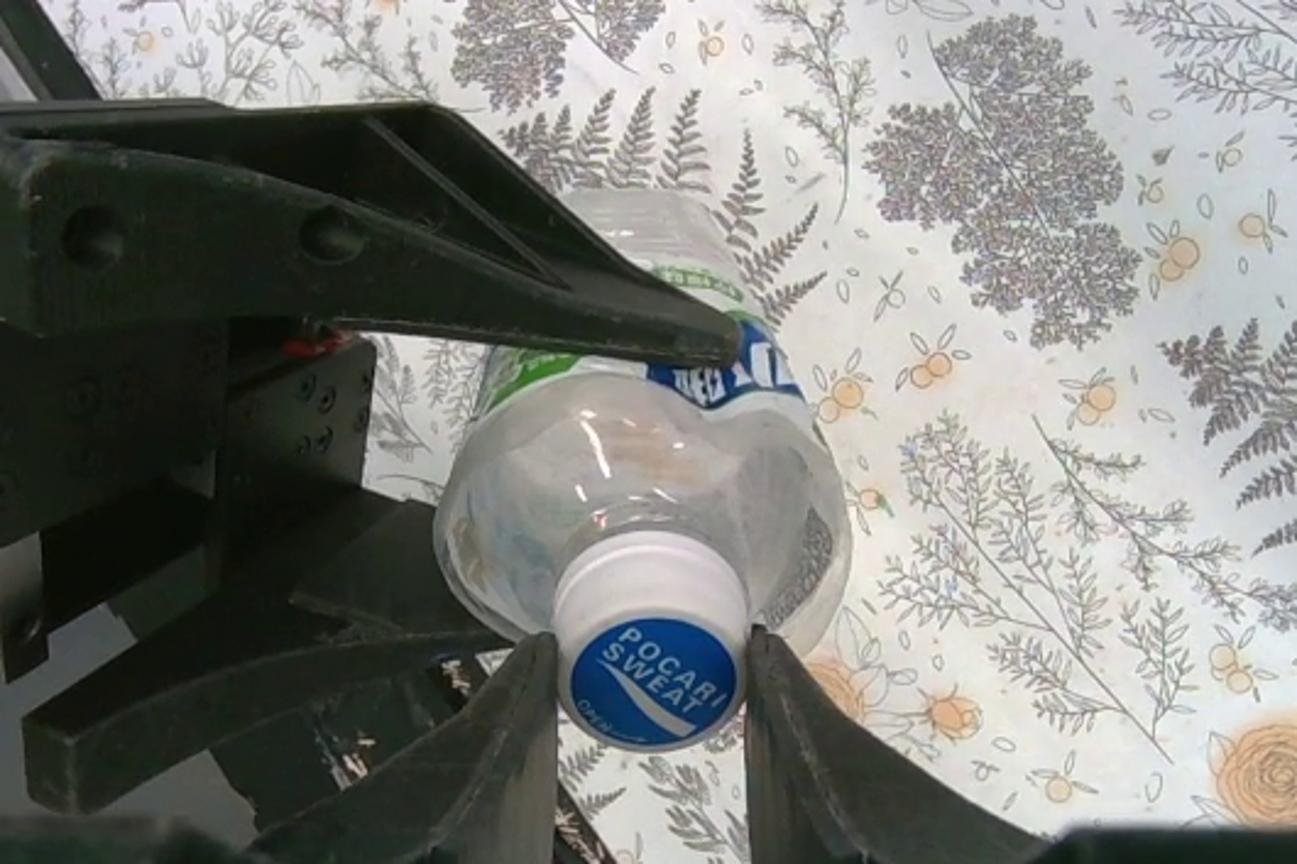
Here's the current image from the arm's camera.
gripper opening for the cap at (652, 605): 0.03 metres.
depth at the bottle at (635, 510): 0.15 metres.
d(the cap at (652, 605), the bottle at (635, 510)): 0.02 metres.
